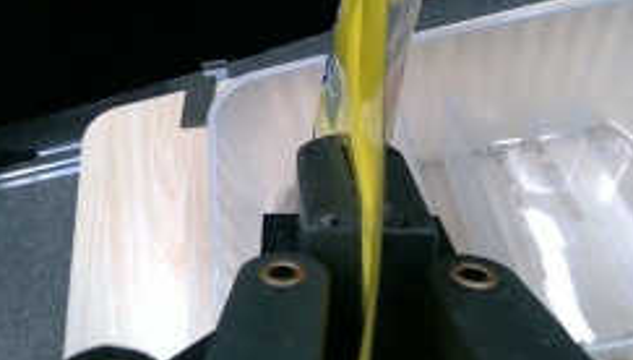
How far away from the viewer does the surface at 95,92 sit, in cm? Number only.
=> 103.2
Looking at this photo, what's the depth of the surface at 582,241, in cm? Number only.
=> 30.5
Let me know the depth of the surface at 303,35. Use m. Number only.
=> 1.030
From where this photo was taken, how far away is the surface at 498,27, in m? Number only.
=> 0.276
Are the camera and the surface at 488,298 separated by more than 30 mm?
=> Yes.
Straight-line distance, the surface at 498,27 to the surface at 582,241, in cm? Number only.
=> 12.1
